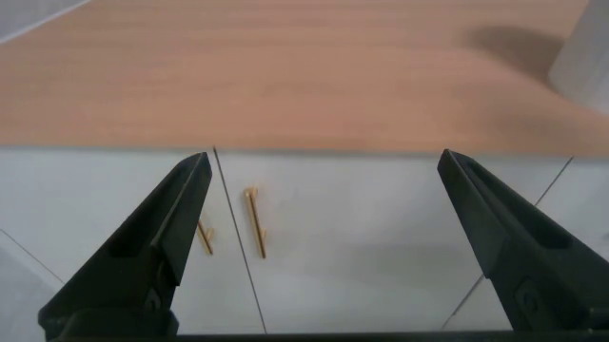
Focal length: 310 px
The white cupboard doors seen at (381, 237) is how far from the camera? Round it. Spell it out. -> Nineteen inches.
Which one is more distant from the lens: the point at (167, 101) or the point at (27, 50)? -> The point at (27, 50).
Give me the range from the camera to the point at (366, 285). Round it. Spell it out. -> Twenty-three inches.
